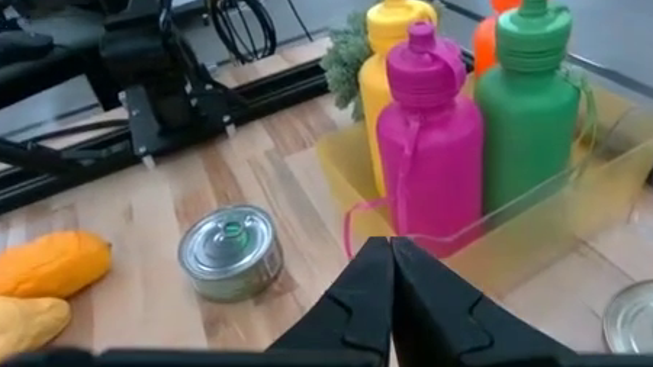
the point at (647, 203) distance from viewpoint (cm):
39.4
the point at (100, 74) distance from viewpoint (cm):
83.5
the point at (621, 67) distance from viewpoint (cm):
214.5
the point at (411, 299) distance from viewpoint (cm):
8.0
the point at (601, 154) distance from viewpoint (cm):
43.8
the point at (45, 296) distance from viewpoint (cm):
41.4
